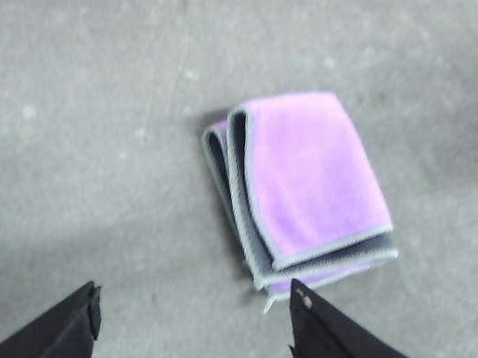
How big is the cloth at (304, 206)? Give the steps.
Real size ~ 14.2 cm
Opposite edges: (261, 98), (334, 280)
Size in the image = sqrt((334 - 261)**2 + (280 - 98)**2) = 196 px
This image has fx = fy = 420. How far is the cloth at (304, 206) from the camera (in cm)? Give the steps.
Distance = focal length * real size / size in the image = 420 * 14.2 / 196 = 30.4 cm
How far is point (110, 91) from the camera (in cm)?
31.7
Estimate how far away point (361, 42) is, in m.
0.40
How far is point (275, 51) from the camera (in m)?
0.37
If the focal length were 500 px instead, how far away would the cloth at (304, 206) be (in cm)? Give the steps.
Distance = focal length * real size / size in the image = 500 * 14.2 / 196 = 36.2 cm
